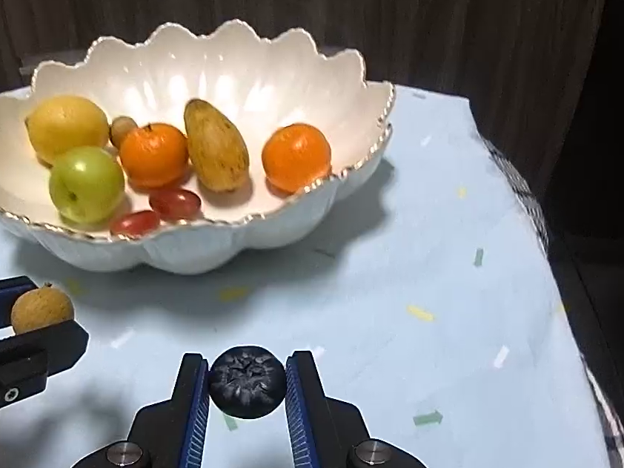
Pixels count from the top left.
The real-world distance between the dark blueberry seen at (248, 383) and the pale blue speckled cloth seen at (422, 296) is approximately 15.0 centimeters.
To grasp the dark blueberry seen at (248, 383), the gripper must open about 2.0 centimeters.
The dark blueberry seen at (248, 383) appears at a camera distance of 11.4 centimeters.
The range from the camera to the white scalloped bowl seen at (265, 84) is 36.9 centimeters.
